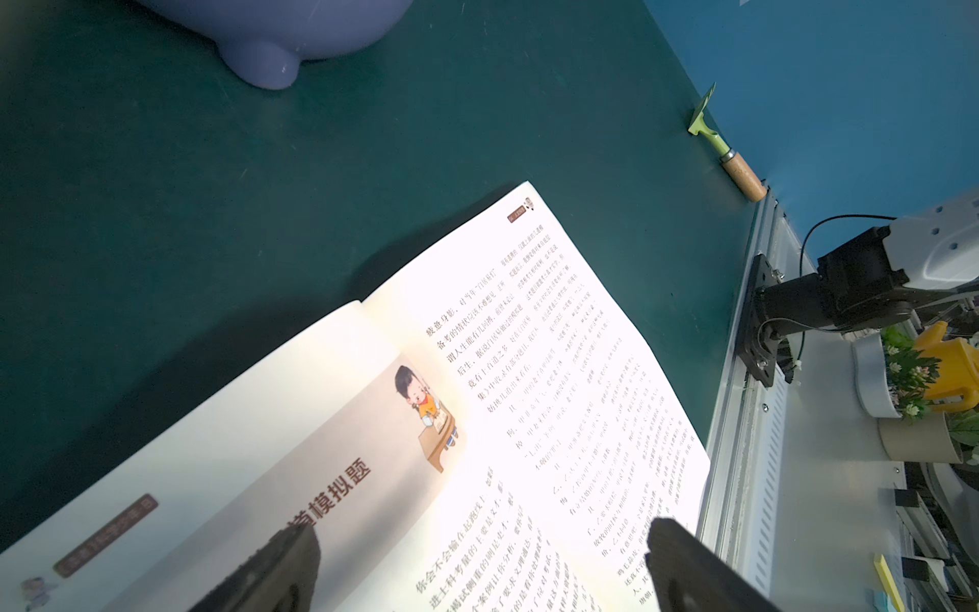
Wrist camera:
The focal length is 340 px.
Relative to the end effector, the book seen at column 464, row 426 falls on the left.
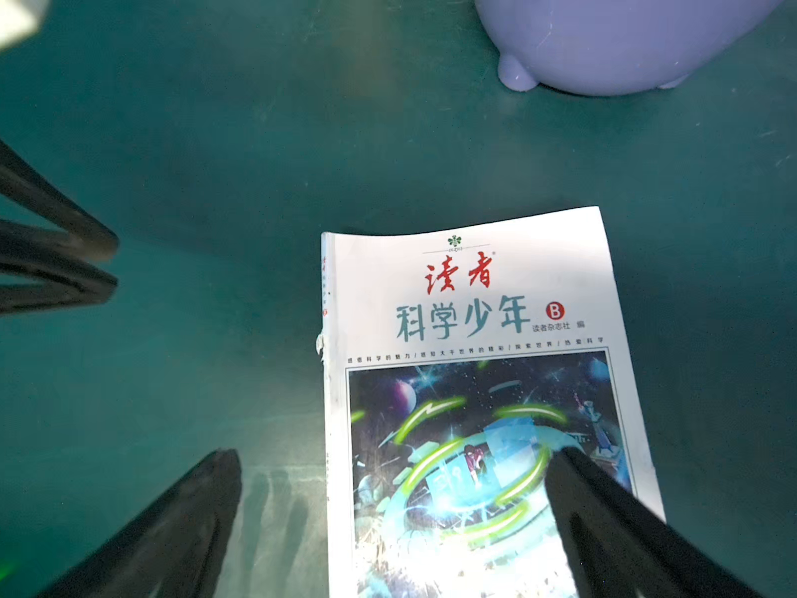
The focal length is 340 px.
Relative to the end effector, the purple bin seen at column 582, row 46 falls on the right.
